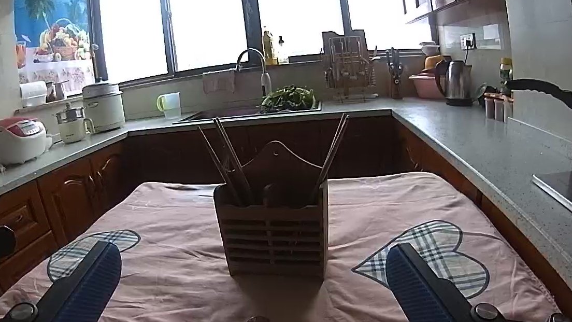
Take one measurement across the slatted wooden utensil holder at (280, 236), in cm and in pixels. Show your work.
Actual span ≈ 19.1 cm
Edge pixels: (270, 142), (270, 274)
Span in pixels = 274 - 142 = 132 px
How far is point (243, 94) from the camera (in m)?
2.095
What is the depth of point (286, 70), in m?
2.017
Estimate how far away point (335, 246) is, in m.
0.494
